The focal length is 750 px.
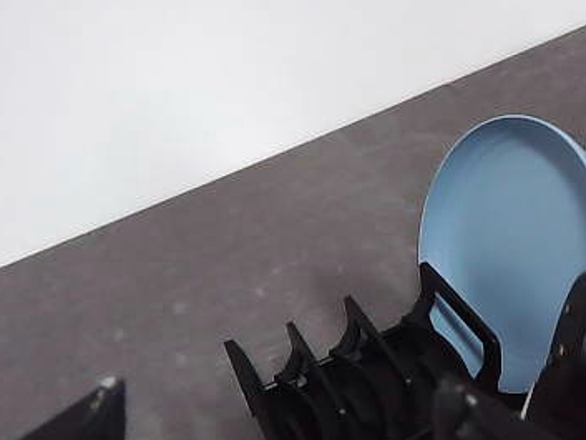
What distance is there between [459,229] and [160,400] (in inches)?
11.64

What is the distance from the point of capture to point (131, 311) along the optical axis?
2.481 feet

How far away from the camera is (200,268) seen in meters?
0.787

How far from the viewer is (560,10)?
98.6 centimetres

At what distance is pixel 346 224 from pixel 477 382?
273 mm

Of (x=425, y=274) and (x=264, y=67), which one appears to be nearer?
(x=425, y=274)

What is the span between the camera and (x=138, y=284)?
789 millimetres

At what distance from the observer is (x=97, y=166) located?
2.821 ft

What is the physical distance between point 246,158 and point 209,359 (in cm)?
32.1

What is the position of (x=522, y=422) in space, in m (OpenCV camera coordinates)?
(0.033, 0.030, 0.110)

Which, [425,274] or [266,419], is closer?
[266,419]

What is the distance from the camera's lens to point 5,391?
0.704m

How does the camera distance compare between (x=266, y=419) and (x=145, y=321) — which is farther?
(x=145, y=321)

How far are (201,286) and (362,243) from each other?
169 mm

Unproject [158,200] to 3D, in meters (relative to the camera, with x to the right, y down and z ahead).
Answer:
(-0.163, -0.024, 0.911)

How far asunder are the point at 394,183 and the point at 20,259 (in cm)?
44.1

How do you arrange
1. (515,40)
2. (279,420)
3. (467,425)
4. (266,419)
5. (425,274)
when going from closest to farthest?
(467,425) → (266,419) → (279,420) → (425,274) → (515,40)

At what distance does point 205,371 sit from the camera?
670 mm

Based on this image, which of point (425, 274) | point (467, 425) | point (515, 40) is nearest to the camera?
point (467, 425)

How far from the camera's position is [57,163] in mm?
841

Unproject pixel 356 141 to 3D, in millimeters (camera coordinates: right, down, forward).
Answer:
(76, -94, 917)

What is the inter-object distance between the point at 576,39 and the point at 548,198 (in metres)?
0.514

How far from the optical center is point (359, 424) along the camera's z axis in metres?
0.565
